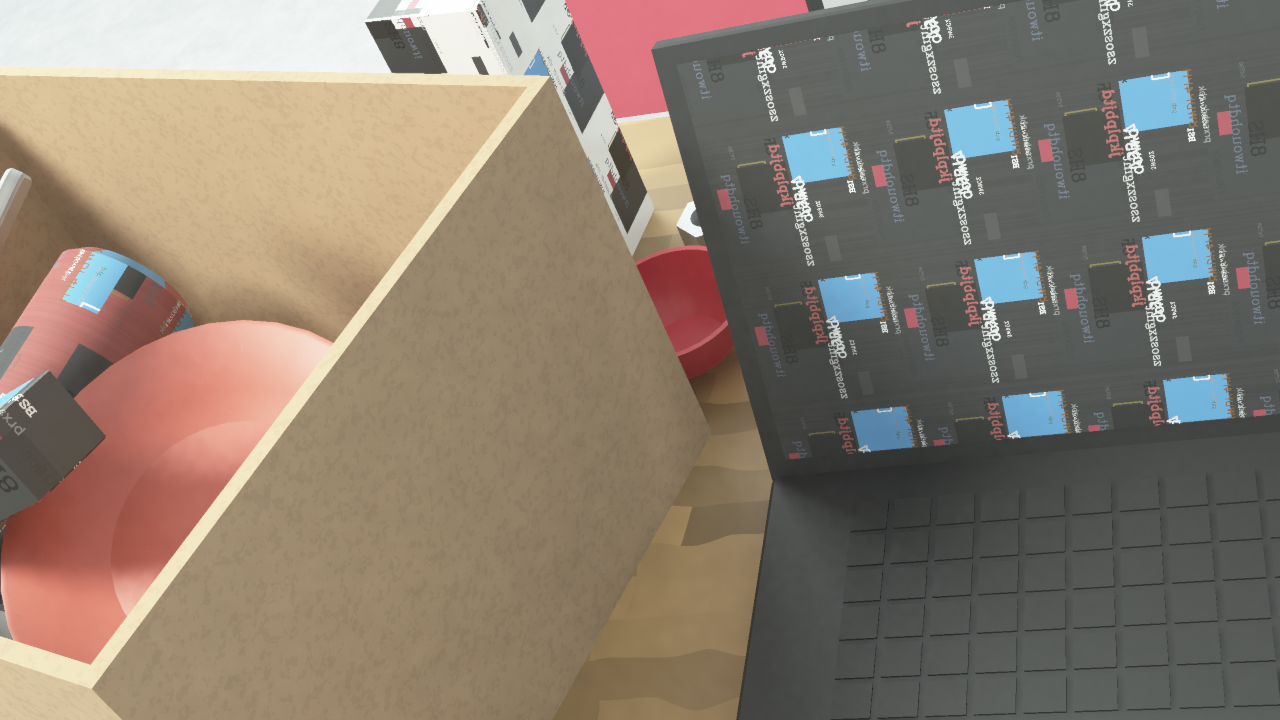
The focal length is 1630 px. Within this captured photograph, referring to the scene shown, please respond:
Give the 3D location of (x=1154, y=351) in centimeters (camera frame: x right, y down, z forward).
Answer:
(21.2, -0.4, 67.1)

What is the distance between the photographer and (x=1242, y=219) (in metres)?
0.633

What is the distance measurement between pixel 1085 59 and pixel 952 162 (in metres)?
0.066

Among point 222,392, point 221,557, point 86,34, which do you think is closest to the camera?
point 221,557

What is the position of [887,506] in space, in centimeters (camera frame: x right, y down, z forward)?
(10.9, 6.4, 71.6)

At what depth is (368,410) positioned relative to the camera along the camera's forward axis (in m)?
0.590

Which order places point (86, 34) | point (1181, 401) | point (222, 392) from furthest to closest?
point (86, 34) → point (222, 392) → point (1181, 401)

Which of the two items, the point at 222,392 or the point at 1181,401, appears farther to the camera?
the point at 222,392

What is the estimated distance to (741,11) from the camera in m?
2.406

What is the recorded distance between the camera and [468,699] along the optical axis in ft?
2.163

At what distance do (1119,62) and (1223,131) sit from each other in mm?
48

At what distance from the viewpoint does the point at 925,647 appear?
65.9 centimetres

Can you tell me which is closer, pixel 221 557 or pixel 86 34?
pixel 221 557

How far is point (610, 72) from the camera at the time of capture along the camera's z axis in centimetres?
254.5

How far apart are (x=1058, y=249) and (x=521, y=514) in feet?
0.803

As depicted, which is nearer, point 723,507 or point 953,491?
point 953,491

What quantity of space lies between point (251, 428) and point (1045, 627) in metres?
0.365

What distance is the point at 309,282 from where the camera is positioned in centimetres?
85.8

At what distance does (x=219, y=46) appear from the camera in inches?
129.27

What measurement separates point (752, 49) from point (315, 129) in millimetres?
220

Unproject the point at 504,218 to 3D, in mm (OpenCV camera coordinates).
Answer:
(-54, -56, 645)

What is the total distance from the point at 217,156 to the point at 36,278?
0.189 m

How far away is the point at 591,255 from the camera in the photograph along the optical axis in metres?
0.699
